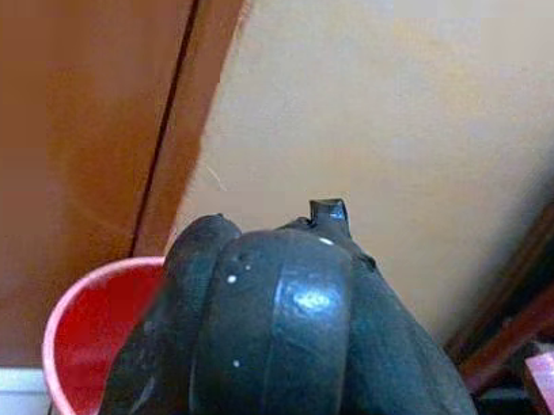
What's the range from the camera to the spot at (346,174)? That's 635 millimetres.
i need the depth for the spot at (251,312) Looks like 58 millimetres.
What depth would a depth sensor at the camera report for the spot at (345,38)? Somewhere near 516 millimetres.
